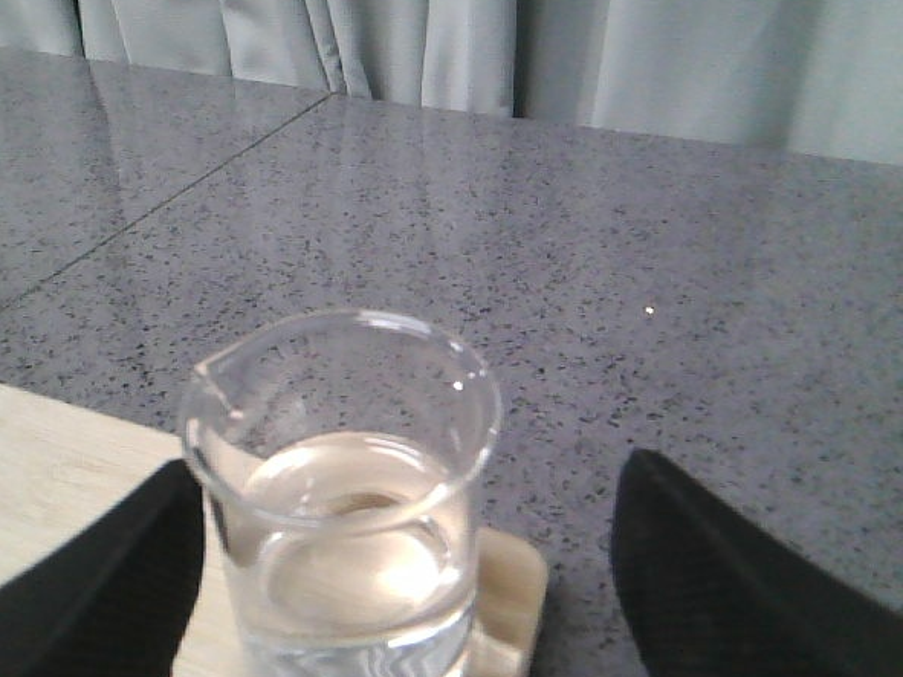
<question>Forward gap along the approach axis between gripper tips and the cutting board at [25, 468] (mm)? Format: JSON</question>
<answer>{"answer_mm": 59}</answer>
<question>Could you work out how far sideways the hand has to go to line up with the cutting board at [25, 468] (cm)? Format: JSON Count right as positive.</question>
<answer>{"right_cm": -9.5}</answer>
